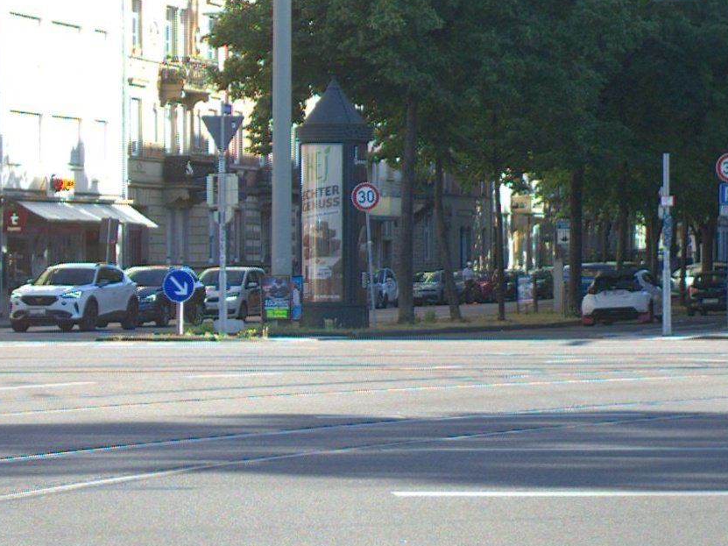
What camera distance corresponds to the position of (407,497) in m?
16.9

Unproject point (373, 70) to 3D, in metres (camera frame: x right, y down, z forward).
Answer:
(0.23, -4.76, 71.12)

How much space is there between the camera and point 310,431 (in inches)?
878

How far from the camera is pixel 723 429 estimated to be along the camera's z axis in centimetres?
2271

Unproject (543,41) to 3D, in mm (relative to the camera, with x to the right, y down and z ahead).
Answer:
(4122, -5267, 69099)

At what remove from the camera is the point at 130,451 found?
19.8 meters

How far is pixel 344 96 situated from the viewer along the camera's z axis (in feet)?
239

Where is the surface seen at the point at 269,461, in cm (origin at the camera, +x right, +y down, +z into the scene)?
(-60, 119, 1899)

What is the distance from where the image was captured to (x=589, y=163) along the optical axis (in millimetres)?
78930

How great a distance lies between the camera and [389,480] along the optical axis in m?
17.8

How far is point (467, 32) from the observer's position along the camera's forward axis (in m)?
70.6

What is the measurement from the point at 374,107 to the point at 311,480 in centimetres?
4781

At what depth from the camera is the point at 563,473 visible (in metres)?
18.6

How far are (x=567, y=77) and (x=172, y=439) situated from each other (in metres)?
49.5
